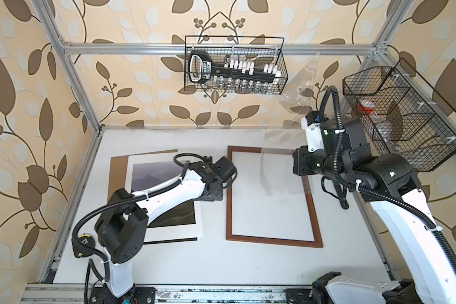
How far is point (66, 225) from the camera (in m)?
0.96
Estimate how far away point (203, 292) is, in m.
0.78
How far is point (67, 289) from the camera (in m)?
0.79
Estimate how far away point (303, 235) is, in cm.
88.9
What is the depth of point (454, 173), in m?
0.69
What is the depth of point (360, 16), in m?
0.86
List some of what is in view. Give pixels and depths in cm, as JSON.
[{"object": "aluminium cage frame", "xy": [373, 51], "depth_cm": 92.9}, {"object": "black socket set holder", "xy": [201, 68], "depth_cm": 86.4}, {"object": "red capped clear container", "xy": [366, 104], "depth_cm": 89.4}]
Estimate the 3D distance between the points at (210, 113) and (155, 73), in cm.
33.3
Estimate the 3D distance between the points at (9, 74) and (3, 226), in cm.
43.4
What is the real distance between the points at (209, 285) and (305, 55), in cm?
91.9
